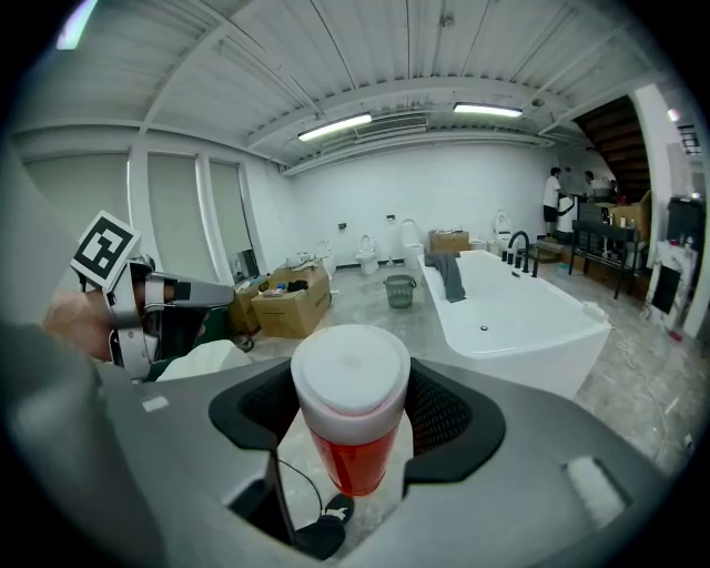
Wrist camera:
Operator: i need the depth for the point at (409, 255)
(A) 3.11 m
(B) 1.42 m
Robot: (A) 3.11 m
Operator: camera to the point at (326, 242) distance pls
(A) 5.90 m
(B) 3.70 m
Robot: (B) 3.70 m
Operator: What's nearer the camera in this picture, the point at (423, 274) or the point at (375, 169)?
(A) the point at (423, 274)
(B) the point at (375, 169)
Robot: (A) the point at (423, 274)
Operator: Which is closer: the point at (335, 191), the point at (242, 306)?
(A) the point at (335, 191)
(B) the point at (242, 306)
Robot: (B) the point at (242, 306)
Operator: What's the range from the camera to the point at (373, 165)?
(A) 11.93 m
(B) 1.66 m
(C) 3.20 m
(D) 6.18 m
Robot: (C) 3.20 m
